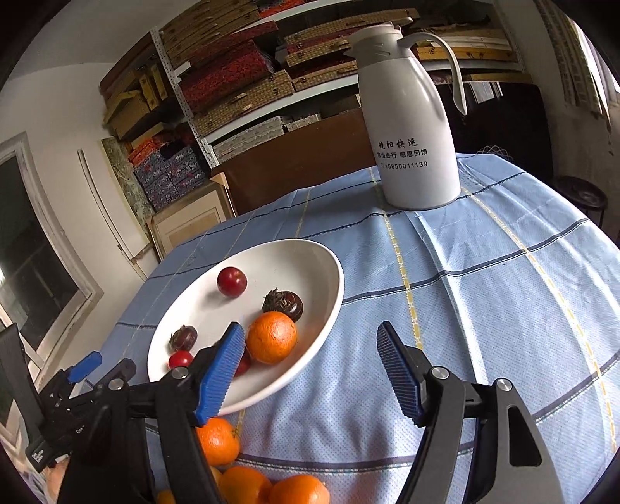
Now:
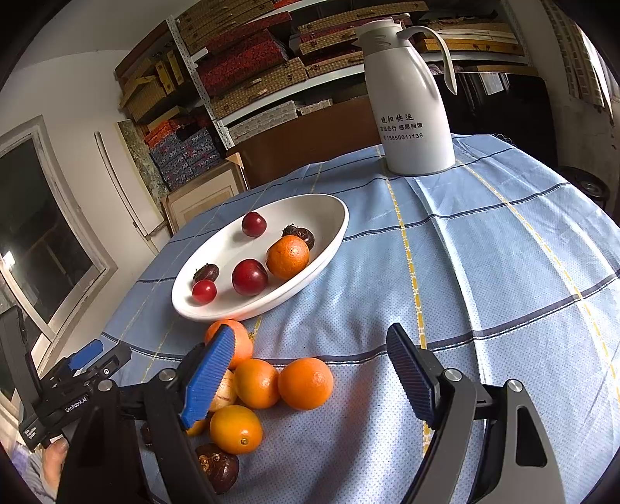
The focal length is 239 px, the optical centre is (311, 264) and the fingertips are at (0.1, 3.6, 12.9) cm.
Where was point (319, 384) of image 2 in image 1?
out of view
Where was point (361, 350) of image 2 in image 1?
[360, 458]
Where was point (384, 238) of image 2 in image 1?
[387, 304]
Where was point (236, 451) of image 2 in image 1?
out of view
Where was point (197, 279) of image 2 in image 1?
[173, 345]
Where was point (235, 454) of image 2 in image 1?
out of view
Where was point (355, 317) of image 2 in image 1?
[354, 418]
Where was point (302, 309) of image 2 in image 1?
[291, 400]
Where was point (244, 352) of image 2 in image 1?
[230, 454]
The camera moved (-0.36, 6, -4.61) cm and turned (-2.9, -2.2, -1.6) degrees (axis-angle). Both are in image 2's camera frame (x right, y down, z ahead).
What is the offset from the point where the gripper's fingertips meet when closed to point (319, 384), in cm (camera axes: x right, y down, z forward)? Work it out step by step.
Match in image 1: out of view, so can't triangulate
Depth by eye ≈ 13.5 cm
Right of the camera ≈ 0.5 cm
Down from the camera ≈ 7.5 cm
Offset = (right, down, depth) − fingertips = (0.5, 7.5, 13.5) − (0.1, 3.6, 12.9) = (0.4, 3.9, 0.6) cm
If I closed now, would that point be between the fingertips? no
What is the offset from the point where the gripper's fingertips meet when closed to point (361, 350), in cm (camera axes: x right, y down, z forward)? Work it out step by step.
Match in image 1: (360, 458)
Lens distortion: too large to triangulate
Depth by eye ≈ 17.0 cm
Right of the camera ≈ 3.8 cm
Down from the camera ≈ 6.6 cm
Offset = (right, down, depth) − fingertips = (3.8, 6.6, 17.0) − (0.1, 3.6, 12.9) = (3.7, 3.0, 4.1) cm
If I closed now, would that point be between the fingertips? no
